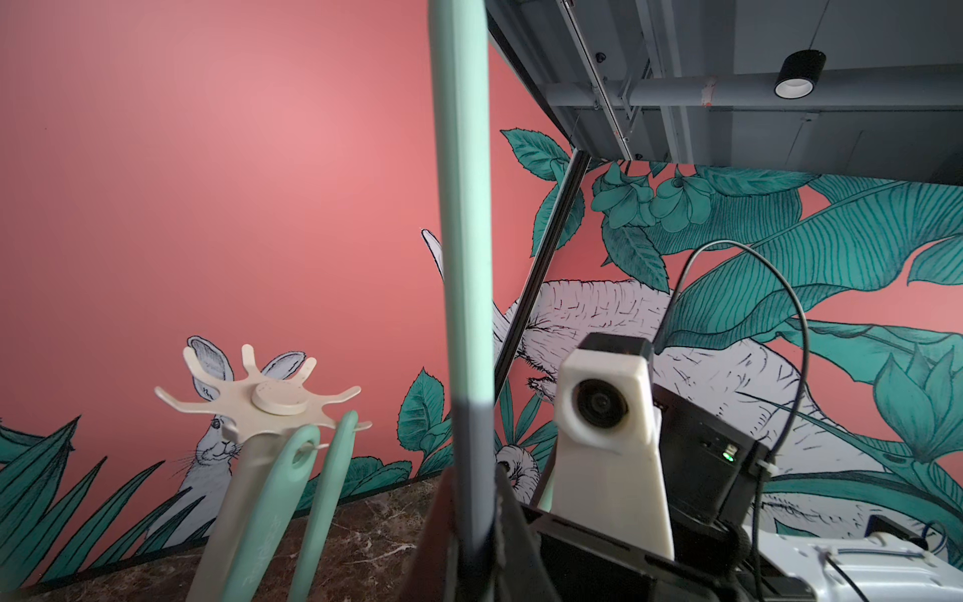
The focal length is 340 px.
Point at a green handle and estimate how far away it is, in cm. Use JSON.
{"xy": [292, 467], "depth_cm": 15.4}
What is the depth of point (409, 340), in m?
0.754
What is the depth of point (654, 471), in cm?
13.3
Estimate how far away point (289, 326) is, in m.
0.550
